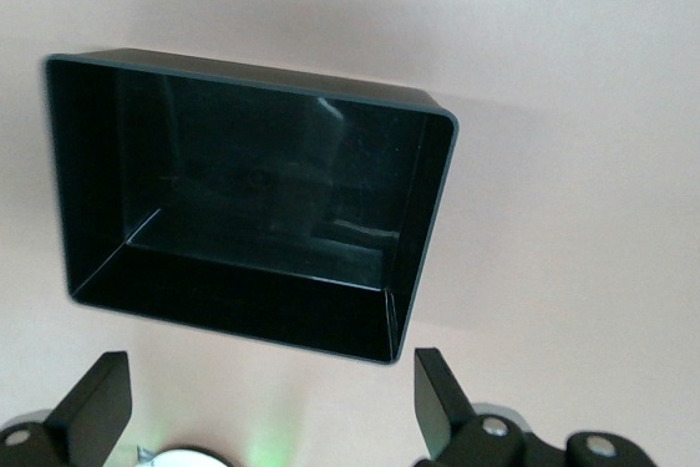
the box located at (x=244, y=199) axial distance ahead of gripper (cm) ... 34.3
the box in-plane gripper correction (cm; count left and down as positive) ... (4.8, -0.2)
